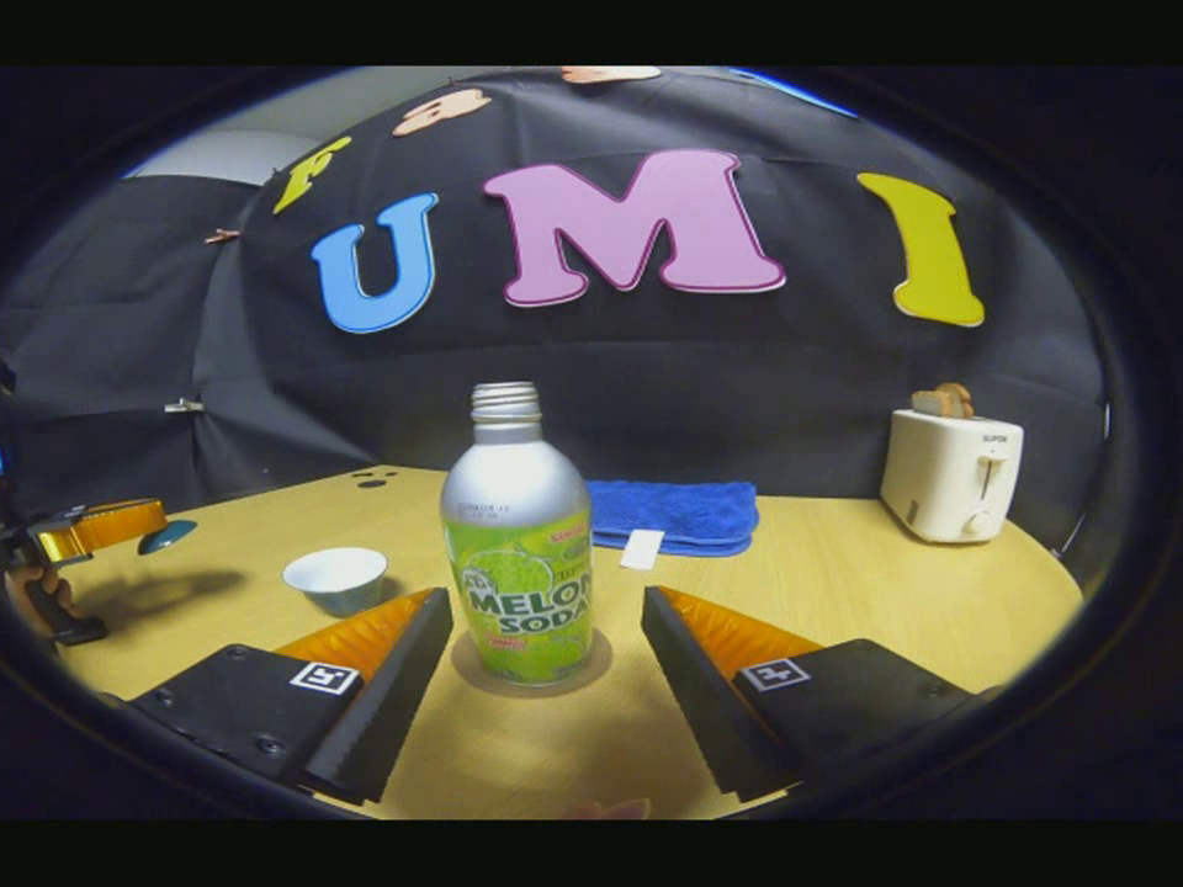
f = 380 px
lens-to-bottle distance	131 mm
width of the bottle in scene	57 mm
